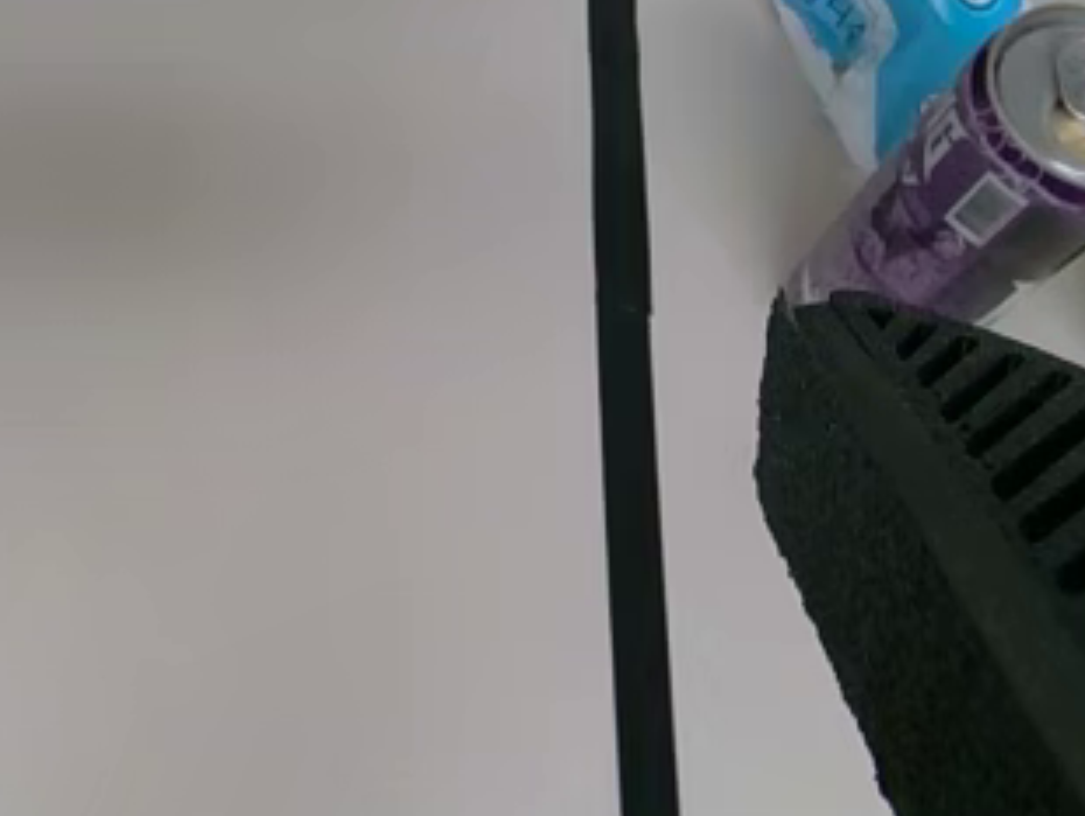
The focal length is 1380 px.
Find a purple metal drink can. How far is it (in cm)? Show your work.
Location: (1062, 127)
Edges: (922, 119), (1066, 263)
Size in pixels = √((1066 - 922)² + (263 - 119)²) = 204 px
True size ≈ 5.2 cm
Depth = focal length · true size / size in pixels = 1380 · 5.2 / 204 = 35.2 cm
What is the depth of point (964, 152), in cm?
35.2
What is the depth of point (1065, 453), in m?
0.090
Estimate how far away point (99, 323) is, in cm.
45.7
